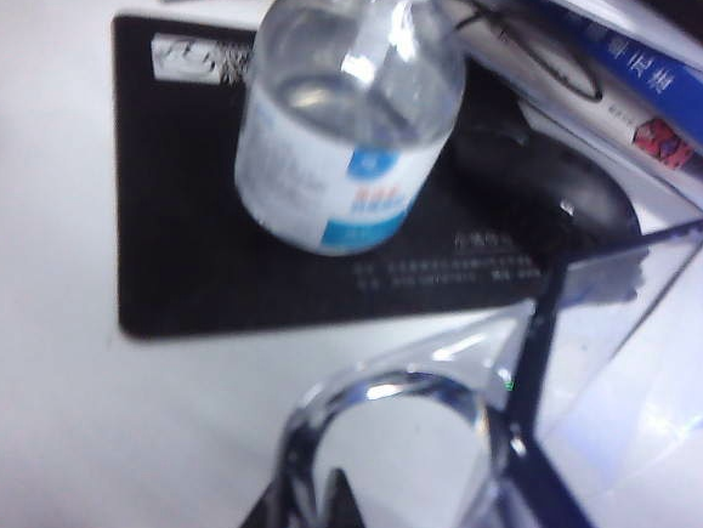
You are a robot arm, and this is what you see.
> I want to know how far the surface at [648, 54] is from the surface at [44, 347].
34.2 cm
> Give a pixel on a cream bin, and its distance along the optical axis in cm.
I don't see any cream bin in this image.
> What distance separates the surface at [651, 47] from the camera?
31.7 cm
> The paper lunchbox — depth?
The camera can't see the paper lunchbox from here.
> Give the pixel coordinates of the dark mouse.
[549, 182]
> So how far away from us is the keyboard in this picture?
This photo doesn't show any keyboard.
